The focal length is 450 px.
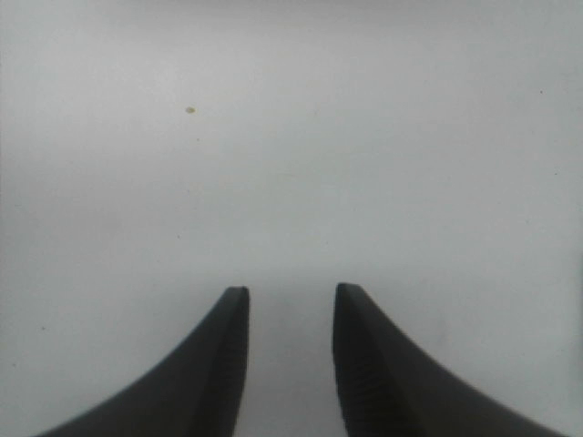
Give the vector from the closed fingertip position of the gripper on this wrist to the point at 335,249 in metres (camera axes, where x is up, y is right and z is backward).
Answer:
(0.005, 0.024, -0.124)

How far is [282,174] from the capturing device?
9.39 inches

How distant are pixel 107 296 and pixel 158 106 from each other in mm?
97

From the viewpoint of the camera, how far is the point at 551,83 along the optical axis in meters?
0.27

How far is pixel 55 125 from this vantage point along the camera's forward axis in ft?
0.72

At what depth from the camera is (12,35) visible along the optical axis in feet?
0.71

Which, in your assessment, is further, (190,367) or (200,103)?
(200,103)

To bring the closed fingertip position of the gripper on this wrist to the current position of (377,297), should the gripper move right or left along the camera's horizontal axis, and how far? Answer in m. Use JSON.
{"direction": "right", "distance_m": 0.047}

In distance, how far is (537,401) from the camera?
0.872ft

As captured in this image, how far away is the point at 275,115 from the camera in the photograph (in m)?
0.24

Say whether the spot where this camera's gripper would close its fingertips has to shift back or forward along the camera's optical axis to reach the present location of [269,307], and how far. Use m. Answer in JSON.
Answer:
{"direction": "forward", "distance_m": 0.118}

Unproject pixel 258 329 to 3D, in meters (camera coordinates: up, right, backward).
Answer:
(-0.067, -0.017, -0.237)

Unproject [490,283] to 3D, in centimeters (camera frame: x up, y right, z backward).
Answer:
(-4.7, 11.3, -26.0)

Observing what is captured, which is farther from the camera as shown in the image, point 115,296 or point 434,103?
point 434,103

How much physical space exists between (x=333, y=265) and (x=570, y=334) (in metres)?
0.15

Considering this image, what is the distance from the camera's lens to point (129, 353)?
227 mm

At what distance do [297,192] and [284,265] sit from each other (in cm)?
3.9

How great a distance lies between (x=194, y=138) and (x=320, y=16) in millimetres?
93

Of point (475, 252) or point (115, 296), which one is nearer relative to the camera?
point (115, 296)

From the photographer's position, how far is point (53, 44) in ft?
0.72

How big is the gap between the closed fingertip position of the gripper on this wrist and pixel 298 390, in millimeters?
139

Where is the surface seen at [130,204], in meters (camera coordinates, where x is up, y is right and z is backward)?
(-0.002, -0.080, -0.226)

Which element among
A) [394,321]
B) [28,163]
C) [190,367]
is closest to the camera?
[190,367]

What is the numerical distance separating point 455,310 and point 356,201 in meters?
0.08

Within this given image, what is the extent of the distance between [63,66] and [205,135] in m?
0.07

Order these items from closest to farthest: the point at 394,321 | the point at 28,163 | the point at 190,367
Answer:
the point at 190,367, the point at 28,163, the point at 394,321

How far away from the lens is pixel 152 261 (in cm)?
22.8
